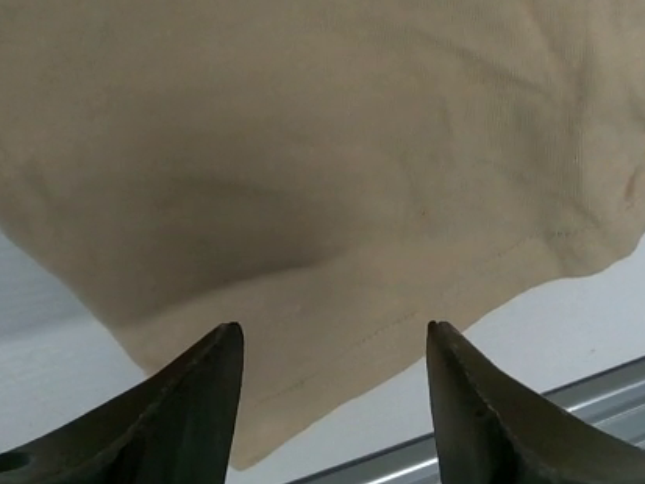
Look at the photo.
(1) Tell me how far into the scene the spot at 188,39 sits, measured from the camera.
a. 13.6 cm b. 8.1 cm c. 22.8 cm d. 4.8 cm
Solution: a
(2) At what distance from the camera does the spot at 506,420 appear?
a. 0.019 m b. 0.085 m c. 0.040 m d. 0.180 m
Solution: b
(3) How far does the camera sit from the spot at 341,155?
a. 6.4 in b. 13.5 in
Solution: a
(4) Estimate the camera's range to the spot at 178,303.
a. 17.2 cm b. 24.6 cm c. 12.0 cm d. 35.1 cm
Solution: a
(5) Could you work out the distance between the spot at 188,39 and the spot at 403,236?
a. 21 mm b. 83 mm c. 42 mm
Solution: b
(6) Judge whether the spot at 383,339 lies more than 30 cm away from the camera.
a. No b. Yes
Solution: a
